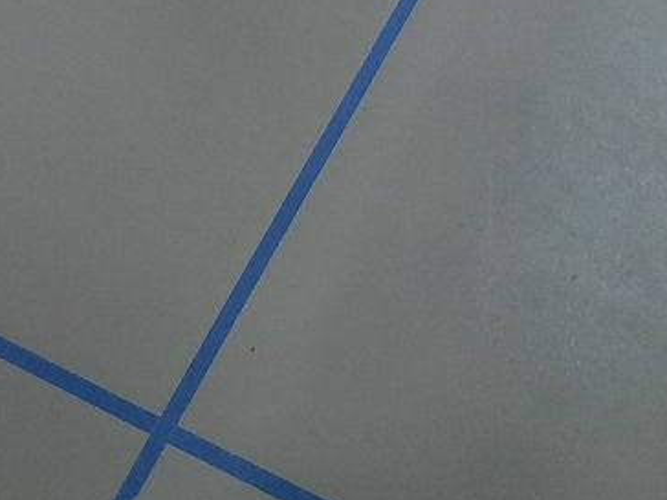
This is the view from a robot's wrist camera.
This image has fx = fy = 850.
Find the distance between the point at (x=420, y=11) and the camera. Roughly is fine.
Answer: I'd say 51 centimeters.
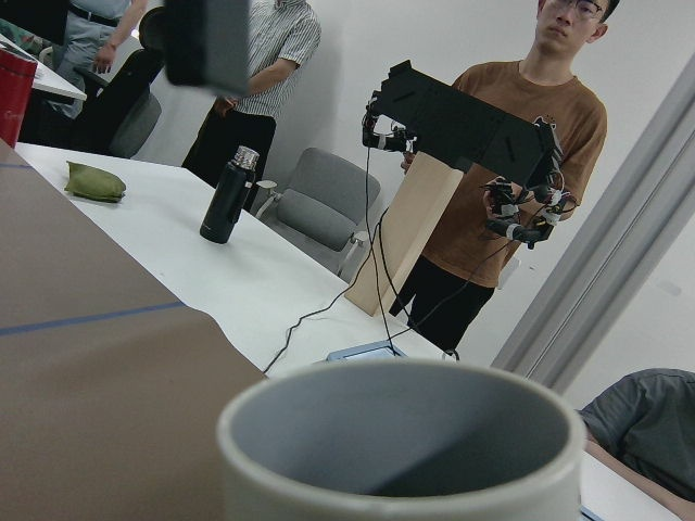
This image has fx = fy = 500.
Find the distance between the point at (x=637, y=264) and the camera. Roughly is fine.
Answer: I'd say 39 centimeters.
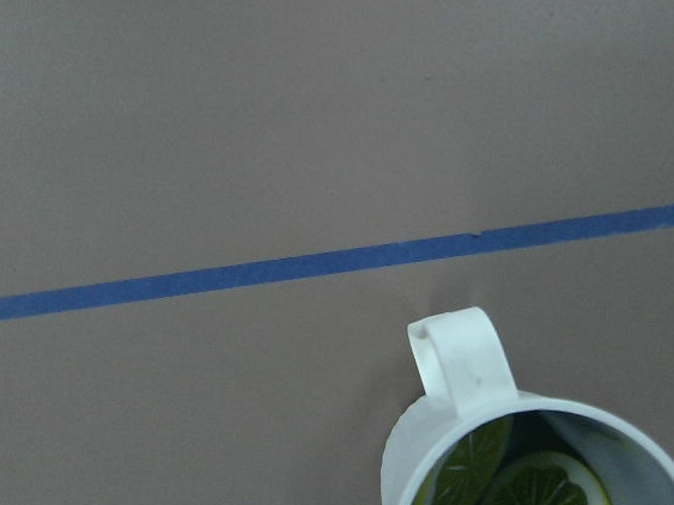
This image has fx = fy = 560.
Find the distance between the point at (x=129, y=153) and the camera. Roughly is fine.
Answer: I'd say 26 centimeters.
